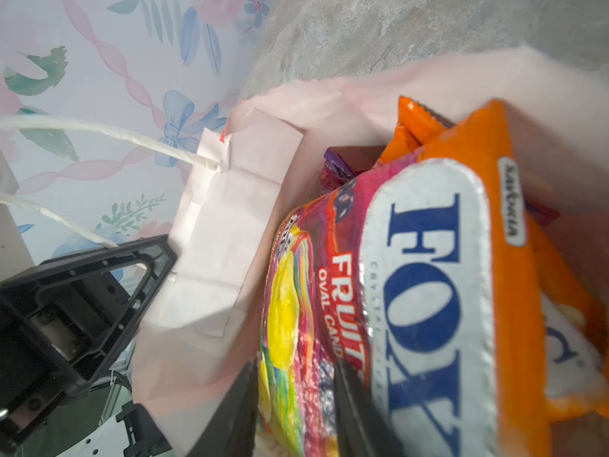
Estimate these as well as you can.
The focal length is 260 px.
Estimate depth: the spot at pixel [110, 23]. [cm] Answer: 38.3 cm
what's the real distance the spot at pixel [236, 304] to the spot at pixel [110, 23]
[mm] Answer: 479 mm
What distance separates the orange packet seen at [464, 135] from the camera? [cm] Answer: 7.2 cm
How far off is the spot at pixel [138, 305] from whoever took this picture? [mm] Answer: 139 mm
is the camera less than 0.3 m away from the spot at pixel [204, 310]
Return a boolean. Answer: true
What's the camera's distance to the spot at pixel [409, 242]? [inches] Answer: 3.0 in
